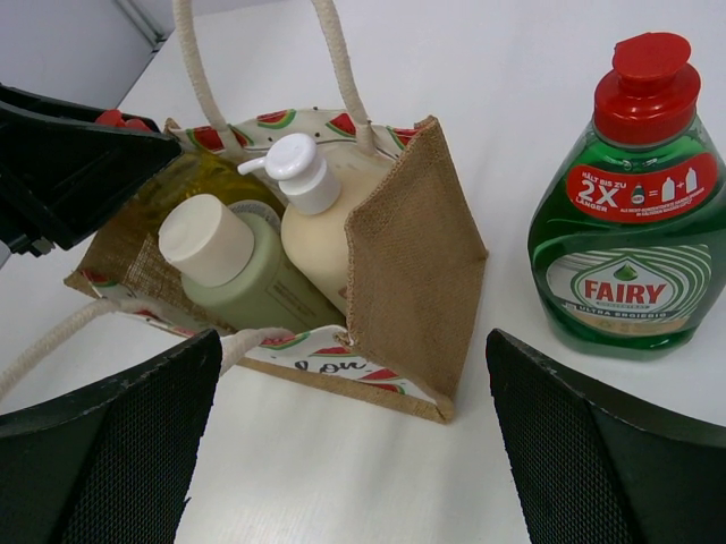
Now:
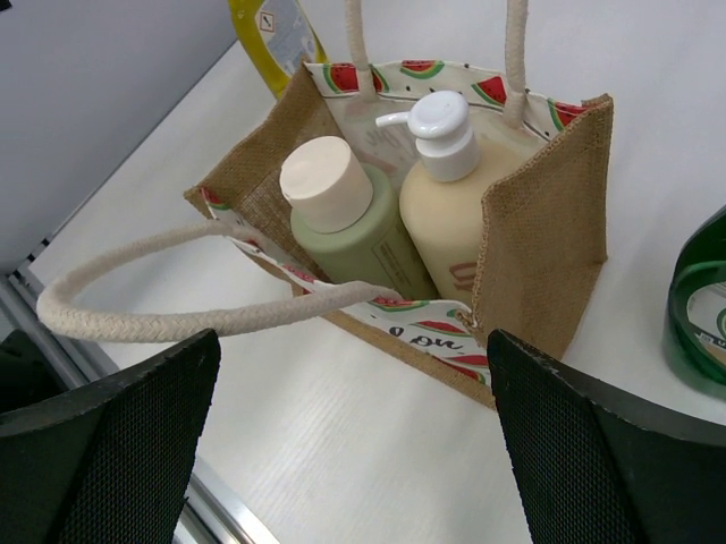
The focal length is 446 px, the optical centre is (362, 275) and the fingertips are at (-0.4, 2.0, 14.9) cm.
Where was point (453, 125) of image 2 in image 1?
[305, 164]
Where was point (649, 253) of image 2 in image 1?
[520, 241]
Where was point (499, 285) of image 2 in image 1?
[380, 300]
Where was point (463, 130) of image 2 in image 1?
[317, 166]
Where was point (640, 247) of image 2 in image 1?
[514, 237]
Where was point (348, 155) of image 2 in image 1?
[220, 209]
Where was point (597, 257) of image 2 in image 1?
[479, 254]
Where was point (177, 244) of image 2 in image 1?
[76, 331]
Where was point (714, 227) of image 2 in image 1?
[543, 210]
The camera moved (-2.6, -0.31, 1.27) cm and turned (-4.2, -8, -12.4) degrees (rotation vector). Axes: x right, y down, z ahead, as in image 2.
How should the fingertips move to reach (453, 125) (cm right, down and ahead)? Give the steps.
Same point in image 1: (305, 164)
Lens distortion: small
With the camera's turn undone = (305, 164) rotated by (4.2, 8, 12.4) degrees = (396, 126)
Shift in x = 396 - 453 = -57 px
Pixels from centre = 396 - 362 = 34 px
Depth = (focal length × move right - pixels from centre × move ahead) / shift = (446 × (-2.6) - 34 × 1.27) / (-57) = (-1159.6 - 43.18) / (-57) = -1202.78 / (-57) = 21.1 cm
Right of the camera = (x - centre x) × depth / focal length = (453 - 362) × 21.1 / 446 = 4.3 cm
Down from the camera = (y - centre y) × depth / focal length = (125 - 275) × 21.1 / 446 = -7.1 cm
Offset = (right, down, depth) - fingertips = (4.3, -7.1, 21.1) - (-0.4, 2.0, 14.9) = (4.7, -9.1, 6.2) cm
Between the fingers? no
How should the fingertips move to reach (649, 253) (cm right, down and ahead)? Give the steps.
Same point in image 1: (520, 241)
Lens distortion: small
With the camera's turn undone = (520, 241) rotated by (4.2, 8, 12.4) degrees = (603, 249)
Shift in x = 603 - 649 = -46 px
Pixels from centre = 603 - 362 = 241 px
Depth = (focal length × move right - pixels from centre × move ahead) / shift = (446 × (-2.6) - 241 × 1.27) / (-46) = (-1159.6 - 306.07) / (-46) = -1465.67 / (-46) = 31.9 cm
Right of the camera ≈ 20.7 cm
Down from the camera ≈ -1.6 cm
Offset = (right, down, depth) - fingertips = (20.7, -1.6, 31.9) - (-0.4, 2.0, 14.9) = (21.1, -3.6, 17.0) cm
Between the fingers? no
